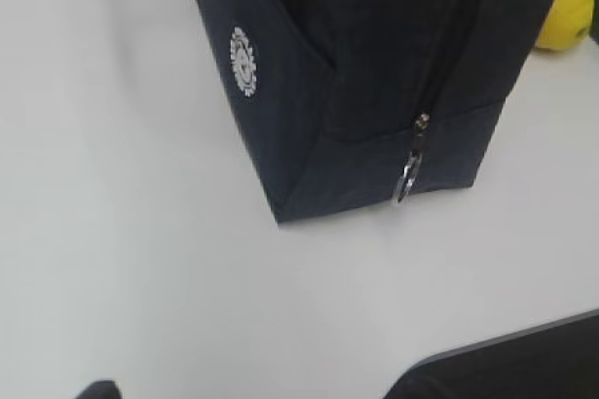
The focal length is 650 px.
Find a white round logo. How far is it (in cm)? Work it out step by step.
Pixel: (242, 55)
Edge pixels: (237, 27), (249, 96)
Span in the image = sqrt((249 - 237)**2 + (96 - 27)**2) = 70 px
True span ~ 3.4 cm
Distance = focal length * true span / span in the image = 650 * 3.4 / 70 = 31.6 cm
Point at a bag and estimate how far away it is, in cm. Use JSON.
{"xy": [370, 67], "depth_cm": 25.1}
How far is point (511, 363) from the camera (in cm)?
110.5
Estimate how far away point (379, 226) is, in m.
0.371
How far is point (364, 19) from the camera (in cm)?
23.3
